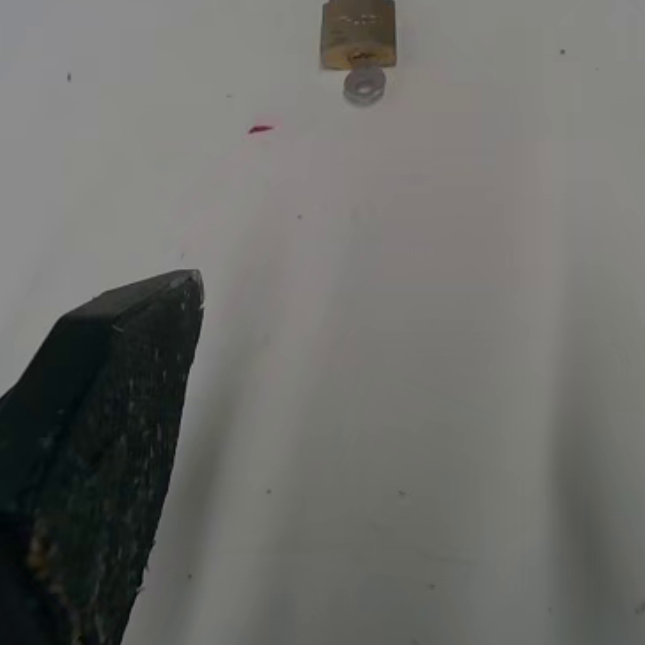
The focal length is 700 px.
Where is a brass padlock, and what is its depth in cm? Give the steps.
Position in the image: (357, 31)
Endpoints: (323, 20), (394, 20)
Span in the image = 394 - 323 = 71 px
Real span ≈ 2.2 cm
Distance from the camera = focal length × real span / span in the image = 700 × 2.2 / 71 = 21.7 cm
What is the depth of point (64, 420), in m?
0.063
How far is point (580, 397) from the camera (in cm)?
15.3
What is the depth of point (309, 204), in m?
0.185
